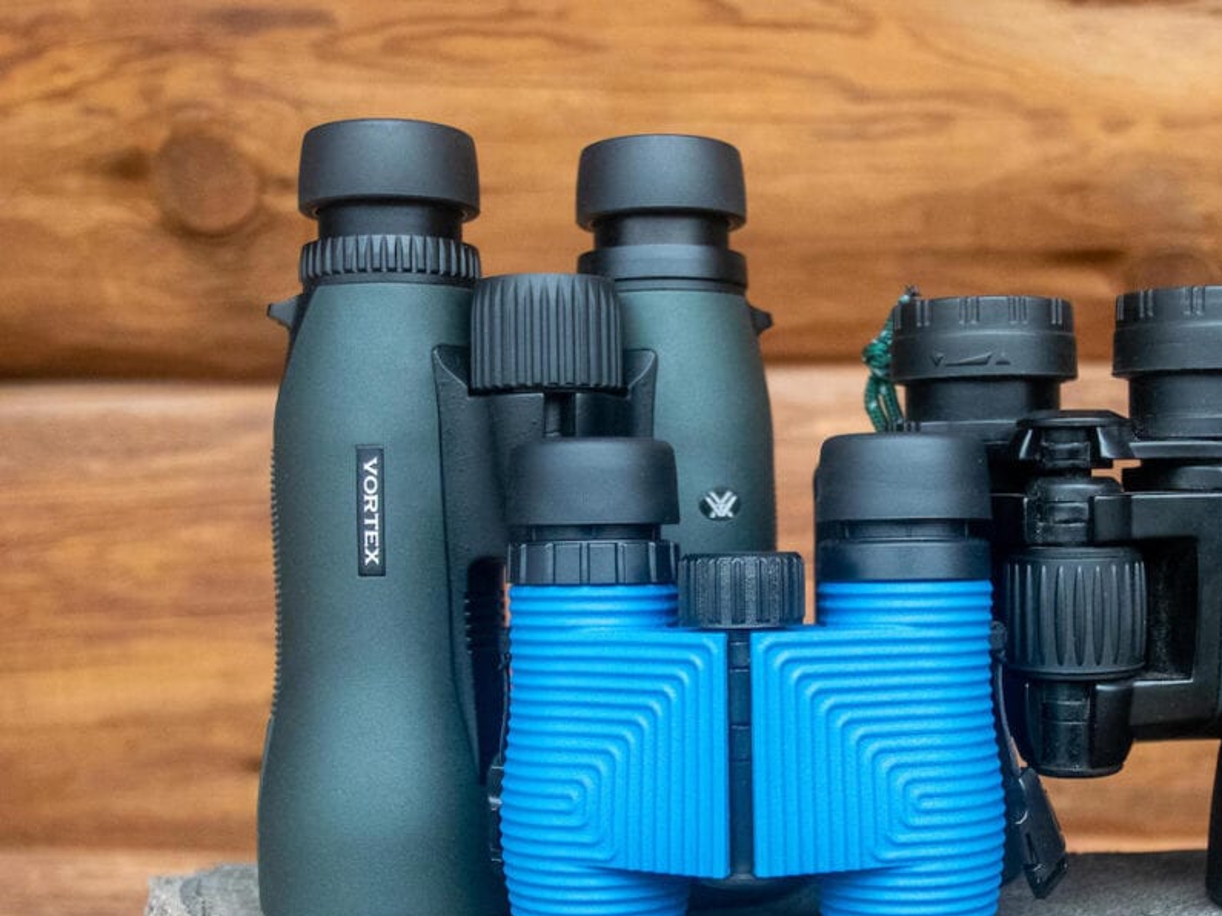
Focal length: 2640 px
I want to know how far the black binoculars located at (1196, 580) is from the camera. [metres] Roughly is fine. It's 0.58 metres away.
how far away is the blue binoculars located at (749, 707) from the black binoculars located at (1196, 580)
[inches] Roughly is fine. ~4 inches
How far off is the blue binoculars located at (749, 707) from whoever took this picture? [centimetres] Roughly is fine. Somewhere near 54 centimetres.
